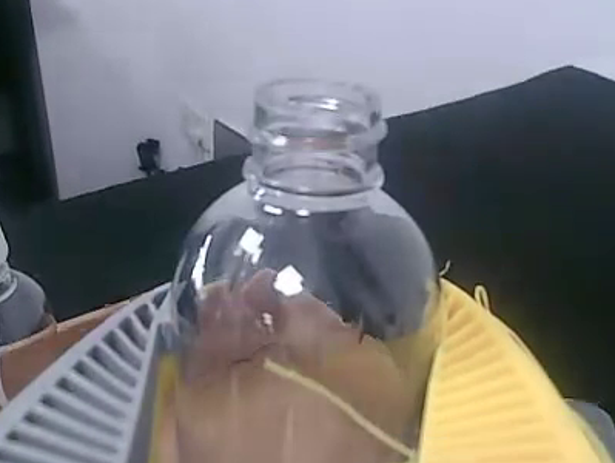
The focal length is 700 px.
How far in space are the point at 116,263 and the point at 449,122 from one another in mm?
371

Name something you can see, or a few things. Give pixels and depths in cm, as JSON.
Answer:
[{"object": "bottle", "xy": [302, 258], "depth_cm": 10.5}]

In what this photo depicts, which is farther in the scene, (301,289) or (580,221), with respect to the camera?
(580,221)

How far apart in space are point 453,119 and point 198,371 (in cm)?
61.1

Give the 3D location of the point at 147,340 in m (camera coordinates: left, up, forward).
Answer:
(0.024, -0.016, 0.107)

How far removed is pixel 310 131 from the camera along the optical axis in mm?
105

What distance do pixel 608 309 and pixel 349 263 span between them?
1.167 ft

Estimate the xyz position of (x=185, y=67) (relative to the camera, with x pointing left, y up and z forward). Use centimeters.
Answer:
(26.5, 35.7, 149.4)

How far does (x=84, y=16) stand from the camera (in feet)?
5.164

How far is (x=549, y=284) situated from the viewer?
43.9 centimetres

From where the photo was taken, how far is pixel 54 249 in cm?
45.9

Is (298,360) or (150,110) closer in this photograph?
(298,360)

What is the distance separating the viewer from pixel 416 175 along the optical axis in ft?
1.884

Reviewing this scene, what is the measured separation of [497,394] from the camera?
101 millimetres

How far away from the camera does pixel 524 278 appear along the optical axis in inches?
17.47

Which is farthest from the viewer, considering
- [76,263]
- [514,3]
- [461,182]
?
[514,3]

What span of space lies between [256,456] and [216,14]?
1311 mm

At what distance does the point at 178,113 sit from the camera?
5.275 feet
